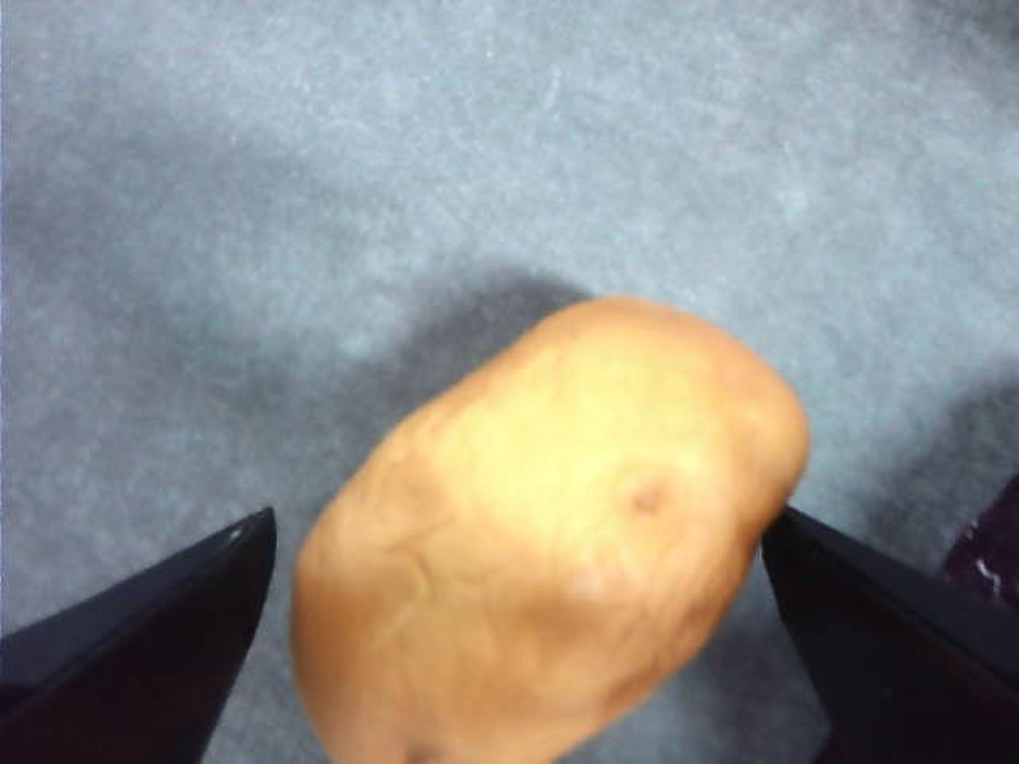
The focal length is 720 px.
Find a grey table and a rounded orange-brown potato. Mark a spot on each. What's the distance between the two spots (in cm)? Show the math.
Grey table: at (319, 191), depth ≈ 16.8 cm
Rounded orange-brown potato: at (550, 526), depth ≈ 10.6 cm
Gap in the image plane ≈ 8.3 cm
Depth gap = 16.8 − 10.6 = 6.2 cm
Total distance = √(gap in the image plane² + depth gap²) = √(8.3² + 6.2²) = 10.4 cm
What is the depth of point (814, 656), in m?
0.115
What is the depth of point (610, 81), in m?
0.171
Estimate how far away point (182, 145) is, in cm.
16.9
